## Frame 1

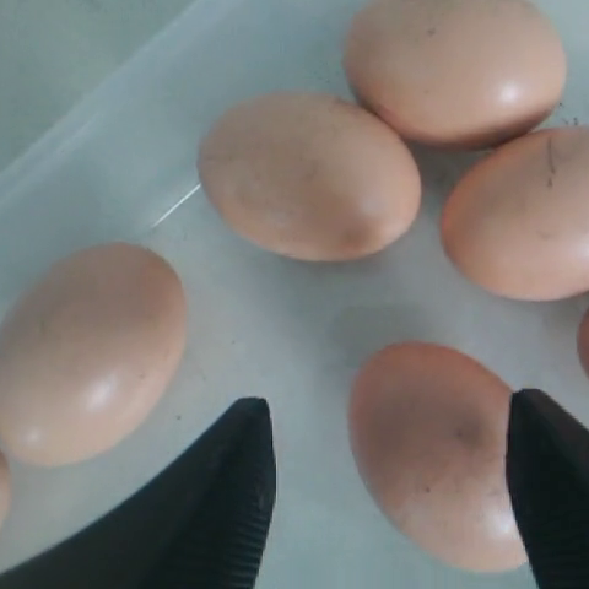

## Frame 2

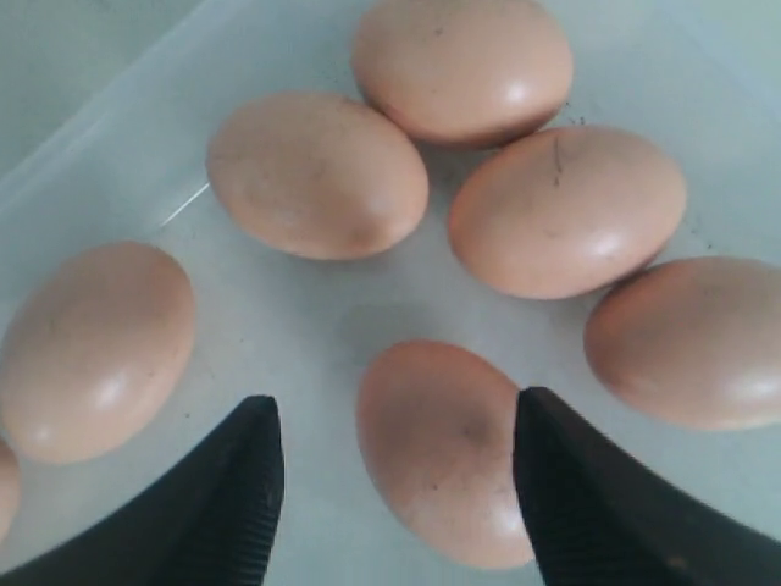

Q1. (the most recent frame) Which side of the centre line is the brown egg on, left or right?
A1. left

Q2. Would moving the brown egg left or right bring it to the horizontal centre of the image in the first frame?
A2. right

